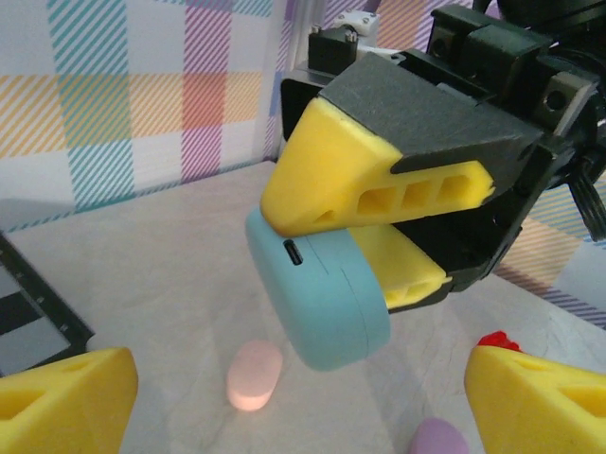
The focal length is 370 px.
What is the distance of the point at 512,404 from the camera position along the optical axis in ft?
0.24

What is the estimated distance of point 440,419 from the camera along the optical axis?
0.990 feet

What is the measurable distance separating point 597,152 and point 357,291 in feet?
0.41

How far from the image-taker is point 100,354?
0.271 feet

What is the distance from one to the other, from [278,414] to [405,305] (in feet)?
0.68

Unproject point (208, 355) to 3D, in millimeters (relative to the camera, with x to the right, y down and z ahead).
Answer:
(-81, 116, 339)

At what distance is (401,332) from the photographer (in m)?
0.41

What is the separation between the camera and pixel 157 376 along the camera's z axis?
0.31m

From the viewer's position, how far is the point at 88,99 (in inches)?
17.98

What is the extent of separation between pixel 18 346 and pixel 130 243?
0.652ft

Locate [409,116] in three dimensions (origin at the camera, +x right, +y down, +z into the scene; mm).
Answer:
(31, -30, 101)

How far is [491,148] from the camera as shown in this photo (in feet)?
0.32

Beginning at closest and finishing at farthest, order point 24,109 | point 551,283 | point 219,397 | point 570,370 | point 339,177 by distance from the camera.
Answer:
point 570,370 → point 339,177 → point 219,397 → point 24,109 → point 551,283

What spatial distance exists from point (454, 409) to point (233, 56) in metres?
0.58

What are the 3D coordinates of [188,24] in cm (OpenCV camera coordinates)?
(-15.3, -28.8, 52.0)

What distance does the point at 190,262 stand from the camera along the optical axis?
0.45 m

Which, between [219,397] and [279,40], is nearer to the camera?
[219,397]

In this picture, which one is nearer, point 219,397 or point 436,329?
point 219,397

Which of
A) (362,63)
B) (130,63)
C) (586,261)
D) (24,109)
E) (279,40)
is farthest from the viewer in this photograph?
(279,40)

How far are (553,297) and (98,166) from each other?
0.72m

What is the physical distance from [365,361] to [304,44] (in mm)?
583

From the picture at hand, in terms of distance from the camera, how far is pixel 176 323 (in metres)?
0.36

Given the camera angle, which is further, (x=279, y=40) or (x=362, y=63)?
(x=279, y=40)
